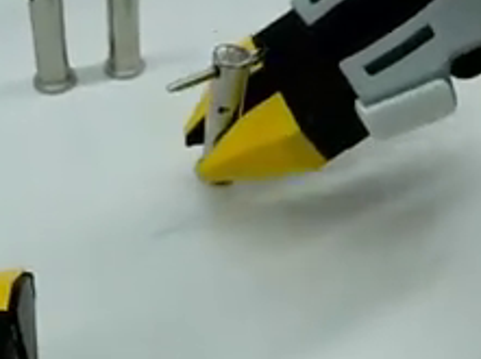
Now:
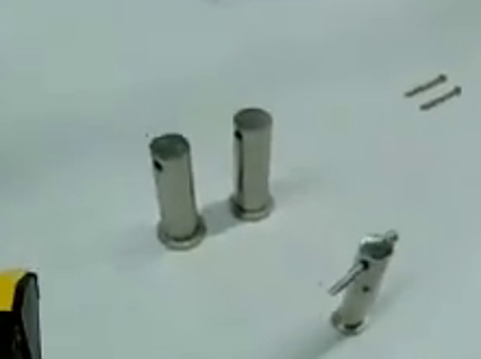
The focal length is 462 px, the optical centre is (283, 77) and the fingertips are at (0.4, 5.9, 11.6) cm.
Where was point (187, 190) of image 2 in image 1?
[58, 32]
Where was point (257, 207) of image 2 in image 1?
[128, 67]
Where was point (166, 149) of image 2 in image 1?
out of view
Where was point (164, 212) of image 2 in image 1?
[38, 58]
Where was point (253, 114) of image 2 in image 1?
out of view
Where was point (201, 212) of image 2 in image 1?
[73, 65]
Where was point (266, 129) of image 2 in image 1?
out of view
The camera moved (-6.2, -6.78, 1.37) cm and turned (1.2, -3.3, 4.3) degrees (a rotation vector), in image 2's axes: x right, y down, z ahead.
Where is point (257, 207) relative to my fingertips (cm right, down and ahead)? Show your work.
Match in image 1: (128, 67)
Lens distortion: small
With the camera's turn undone = (128, 67) rotated by (-1.2, 3.3, -4.3) degrees = (157, 87)
Disparity in y = 87 - 207 = -120 px
Pixels from centre = 87 - 77 = 10 px
Depth = (focal length × move down - pixels from centre × move ahead) / disparity = (462 × (-6.78) - 10 × 1.37) / (-120) = (-3132.36 - 13.7) / (-120) = -3146.06 / (-120) = 26.2 cm
Right of the camera ≈ -1.5 cm
Down from the camera ≈ 7.6 cm
From the fingertips = (right, down, depth) - fingertips = (-1.5, 7.6, 26.2) - (0.4, 5.9, 11.6) = (-1.9, 1.7, 14.6) cm
Between the fingers? no
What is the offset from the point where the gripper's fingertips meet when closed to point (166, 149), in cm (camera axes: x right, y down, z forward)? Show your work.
Match in image 1: out of view, so can't triangulate
Estimated depth ≈ 20.5 cm
Right of the camera ≈ -5.4 cm
Down from the camera ≈ 3.3 cm
From the fingertips = (right, down, depth) - fingertips = (-5.4, 3.3, 20.5) - (0.4, 5.9, 11.6) = (-5.8, -2.6, 8.9) cm
Between the fingers? no
